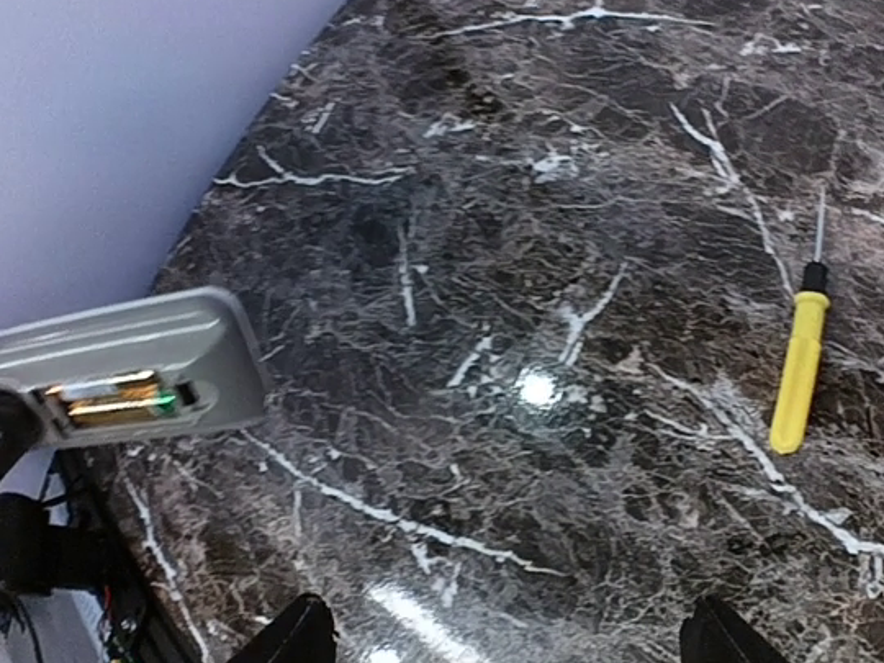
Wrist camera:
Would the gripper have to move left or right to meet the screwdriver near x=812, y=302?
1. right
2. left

1.

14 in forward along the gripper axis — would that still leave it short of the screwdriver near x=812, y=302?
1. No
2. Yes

1.

